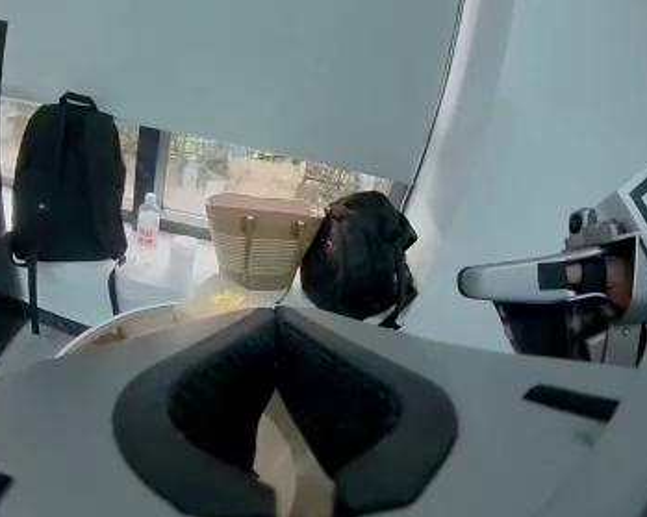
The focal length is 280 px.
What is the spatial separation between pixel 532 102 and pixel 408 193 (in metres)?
0.539

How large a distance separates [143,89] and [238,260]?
62.7 centimetres

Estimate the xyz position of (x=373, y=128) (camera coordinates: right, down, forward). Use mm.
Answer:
(181, -427, 879)

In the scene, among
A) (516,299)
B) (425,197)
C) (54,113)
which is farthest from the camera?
(425,197)

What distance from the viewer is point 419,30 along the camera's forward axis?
28.68 inches

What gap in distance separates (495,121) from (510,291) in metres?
0.731

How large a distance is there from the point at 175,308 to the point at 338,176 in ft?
3.172

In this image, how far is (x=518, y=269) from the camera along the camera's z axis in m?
0.193

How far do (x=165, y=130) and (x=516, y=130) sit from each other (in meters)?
1.094

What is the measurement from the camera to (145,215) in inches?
30.26

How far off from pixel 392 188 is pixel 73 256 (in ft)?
3.753

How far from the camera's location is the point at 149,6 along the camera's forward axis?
1.685ft

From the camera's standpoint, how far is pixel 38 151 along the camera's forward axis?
0.522 meters

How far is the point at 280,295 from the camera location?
93.7cm

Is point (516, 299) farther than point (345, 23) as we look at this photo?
No

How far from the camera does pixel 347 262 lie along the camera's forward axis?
0.744 metres

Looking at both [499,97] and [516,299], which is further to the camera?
[499,97]

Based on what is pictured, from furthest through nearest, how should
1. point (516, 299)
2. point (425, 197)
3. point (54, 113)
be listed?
point (425, 197) → point (54, 113) → point (516, 299)

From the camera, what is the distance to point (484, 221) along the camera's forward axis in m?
0.854

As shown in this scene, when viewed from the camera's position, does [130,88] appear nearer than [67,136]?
No

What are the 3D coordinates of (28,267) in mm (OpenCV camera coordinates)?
(-861, 97, 591)

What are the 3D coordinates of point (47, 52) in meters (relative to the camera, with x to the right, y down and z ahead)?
(-0.929, -0.631, 0.488)

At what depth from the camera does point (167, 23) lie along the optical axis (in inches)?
22.00
